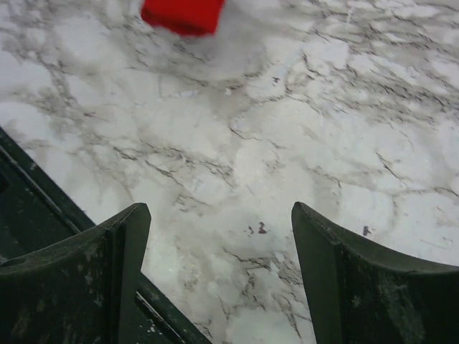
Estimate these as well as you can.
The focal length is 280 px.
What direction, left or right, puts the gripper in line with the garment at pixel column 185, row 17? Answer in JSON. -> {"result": "left"}
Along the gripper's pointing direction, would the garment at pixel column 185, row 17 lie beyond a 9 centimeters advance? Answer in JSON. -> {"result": true}
